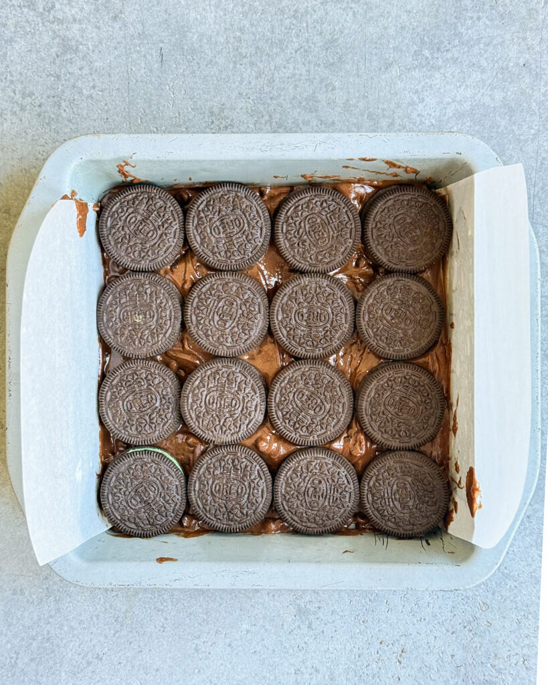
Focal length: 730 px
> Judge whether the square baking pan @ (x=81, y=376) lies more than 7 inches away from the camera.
Yes
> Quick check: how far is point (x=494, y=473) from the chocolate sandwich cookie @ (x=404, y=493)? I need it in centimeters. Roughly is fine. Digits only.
5
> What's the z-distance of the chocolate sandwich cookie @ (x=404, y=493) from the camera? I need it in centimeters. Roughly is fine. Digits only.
37
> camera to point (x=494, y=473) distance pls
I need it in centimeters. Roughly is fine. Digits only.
34
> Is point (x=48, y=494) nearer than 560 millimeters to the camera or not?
Yes
